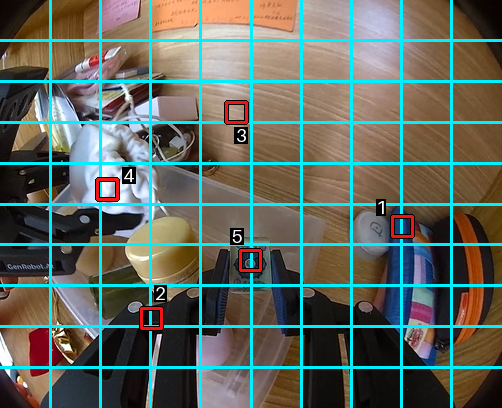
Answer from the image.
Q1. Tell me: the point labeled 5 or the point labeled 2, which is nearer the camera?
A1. The point labeled 2

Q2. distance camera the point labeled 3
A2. 22.5 cm

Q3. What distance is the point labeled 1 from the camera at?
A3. 17.6 cm

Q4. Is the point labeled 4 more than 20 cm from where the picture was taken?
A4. No

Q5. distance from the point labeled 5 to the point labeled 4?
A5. 9.9 cm

